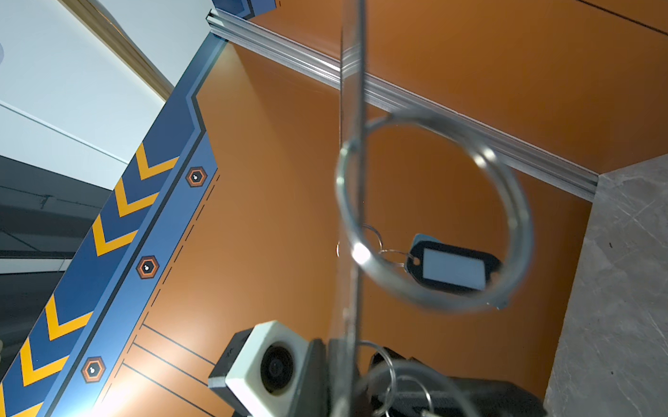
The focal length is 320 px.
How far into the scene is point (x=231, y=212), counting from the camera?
Point (x=231, y=212) is at a depth of 68.8 cm.
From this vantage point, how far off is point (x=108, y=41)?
From the viewpoint of this photo, point (x=108, y=41) is 160.2 cm away.
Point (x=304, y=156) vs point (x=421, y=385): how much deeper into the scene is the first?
Along the optical axis, point (x=304, y=156) is offset behind point (x=421, y=385) by 53.4 cm.
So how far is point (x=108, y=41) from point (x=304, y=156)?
As the crow flies, point (x=108, y=41) to point (x=304, y=156) is 161.9 cm.
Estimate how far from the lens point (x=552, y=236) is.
The estimated depth of point (x=552, y=236) from the camera is 68.8 cm.
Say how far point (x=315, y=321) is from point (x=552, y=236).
The distance from point (x=315, y=321) to point (x=552, y=236) is 51.9 cm.
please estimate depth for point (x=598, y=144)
Looking through the camera, point (x=598, y=144) is about 59.2 cm away.
